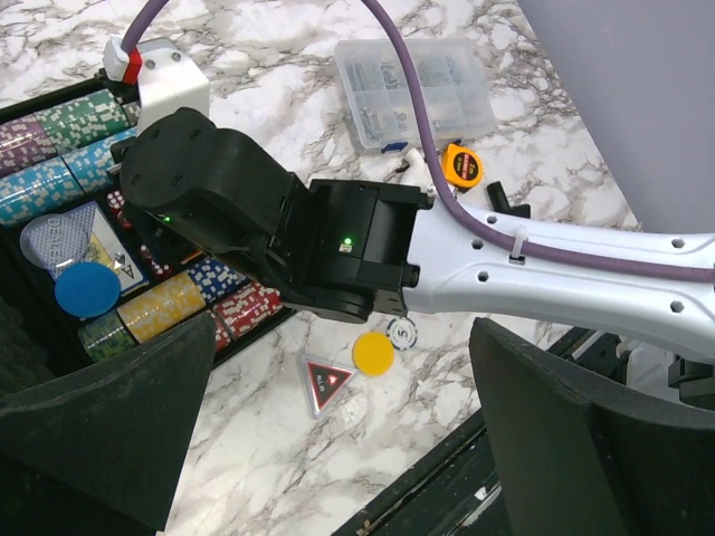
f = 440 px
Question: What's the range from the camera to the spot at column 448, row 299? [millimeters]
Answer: 247mm

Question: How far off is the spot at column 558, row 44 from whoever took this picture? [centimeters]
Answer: 71.6cm

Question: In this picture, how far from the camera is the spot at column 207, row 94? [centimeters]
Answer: 30.0cm

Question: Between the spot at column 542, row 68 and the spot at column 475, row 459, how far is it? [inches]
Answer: 24.0in

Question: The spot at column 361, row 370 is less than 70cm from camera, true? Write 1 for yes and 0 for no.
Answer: 1

